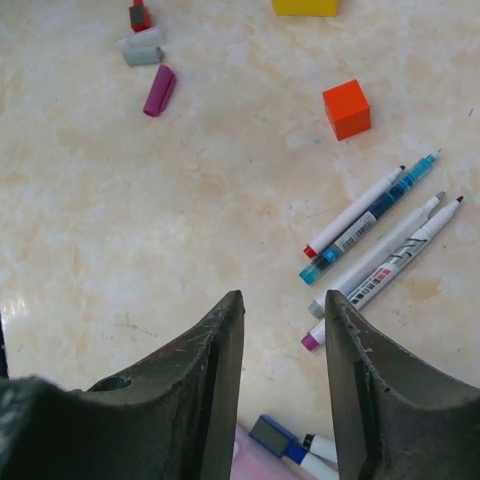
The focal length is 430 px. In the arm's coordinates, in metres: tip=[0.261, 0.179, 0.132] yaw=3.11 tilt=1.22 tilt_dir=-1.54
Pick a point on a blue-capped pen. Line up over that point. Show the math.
Blue-capped pen: at (347, 239)
Spot straight below the gripper: (319, 341)
Gap right in the image: about 0.019 m
Gap up in the image: about 0.063 m
Image right, in the arm's axes = (cos(yaw), sin(yaw)) = (cos(3.11), sin(3.11)) = (-1.000, 0.032)
Image up, in the arm's axes = (-sin(yaw), cos(yaw)) = (-0.032, -1.000)
Move = gap right * image right + gap up * image up = 0.019 * (-1.000, 0.032) + 0.063 * (-0.032, -1.000) = (-0.021, -0.062) m
Target = tip + move = (0.261, 0.179) + (-0.021, -0.062) = (0.240, 0.117) m
Distance to move = sqrt((-0.021)^2 + (-0.062)^2) = 0.065 m
Lined up before the move (within 0.02 m)? 0.065 >= 0.02, so no
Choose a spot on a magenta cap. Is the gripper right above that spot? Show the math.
Magenta cap: at (164, 79)
Spot straight below the gripper: (319, 341)
Gap right in the image: about -0.117 m
Gap up in the image: about 0.201 m
Image right, in the arm's axes = (cos(yaw), sin(yaw)) = (cos(3.11), sin(3.11)) = (-1.000, 0.032)
Image up, in the arm's axes = (-sin(yaw), cos(yaw)) = (-0.032, -1.000)
Move = gap right * image right + gap up * image up = -0.117 * (-1.000, 0.032) + 0.201 * (-0.032, -1.000) = (0.111, -0.205) m
Target = tip + move = (0.261, 0.179) + (0.111, -0.205) = (0.372, -0.026) m
Distance to move = sqrt(0.111^2 + (-0.205)^2) = 0.233 m
Lined up (within 0.02 m)? 0.233 >= 0.02, so no
